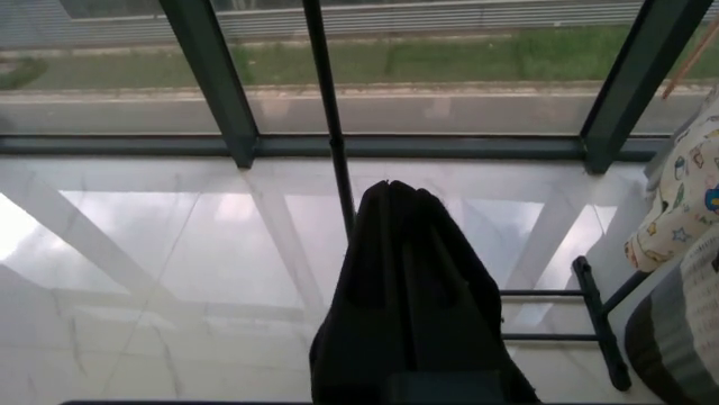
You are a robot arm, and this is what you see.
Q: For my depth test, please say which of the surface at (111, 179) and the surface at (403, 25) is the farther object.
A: The surface at (111, 179).
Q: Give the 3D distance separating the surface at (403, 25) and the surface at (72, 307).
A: 1298 millimetres.
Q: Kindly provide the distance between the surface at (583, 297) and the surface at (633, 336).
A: 145 millimetres.
